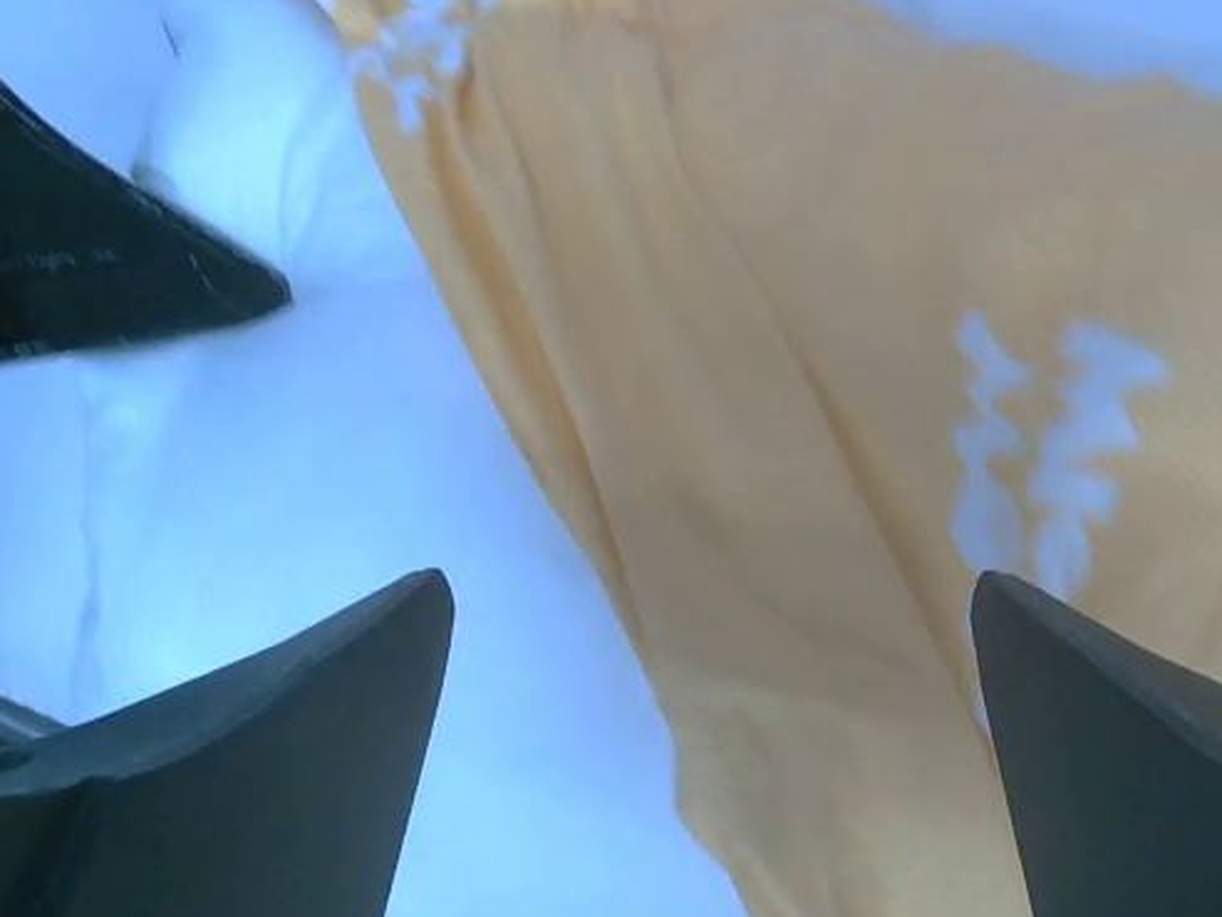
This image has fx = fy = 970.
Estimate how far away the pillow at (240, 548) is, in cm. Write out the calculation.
Physical size ≈ 13.2 cm
Edge pixels: (88, 622), (501, 422)
Apparent size = √((501 − 88)² + (622 − 422)²) = 459 px
Depth = focal length × physical size / apparent size = 970 × 13.2 / 459 = 27.9 cm
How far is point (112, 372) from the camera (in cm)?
28.1
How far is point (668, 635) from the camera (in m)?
0.263
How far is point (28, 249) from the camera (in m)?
0.252
